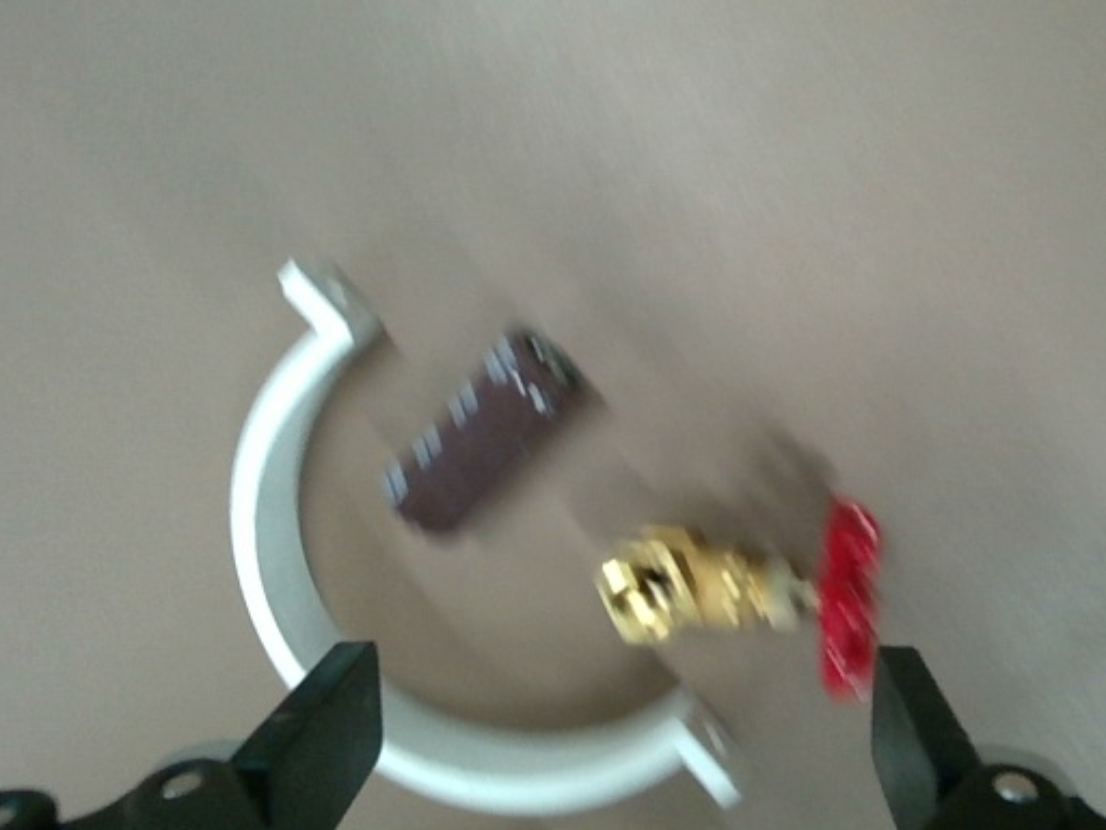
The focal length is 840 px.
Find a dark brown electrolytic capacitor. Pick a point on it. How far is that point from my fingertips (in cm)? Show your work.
Where the fingertips would meet: at (626, 691), depth ≈ 16.4 cm
Dark brown electrolytic capacitor: at (510, 407), depth ≈ 23.9 cm
Forward = object depth - fingertip depth = 23.9 - 16.4 = 7.5 cm
Right of the fingertips ≈ -3.8 cm
Down from the fingertips ≈ -5.3 cm
Straight-line distance = sqrt(forward^2 + right^2 + down^2) = sqrt(7.5^2 + (-3.8)^2 + (-5.3)^2) = 9.9 cm
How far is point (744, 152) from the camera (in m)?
0.243
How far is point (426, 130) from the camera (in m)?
0.252
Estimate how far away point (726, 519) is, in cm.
25.8
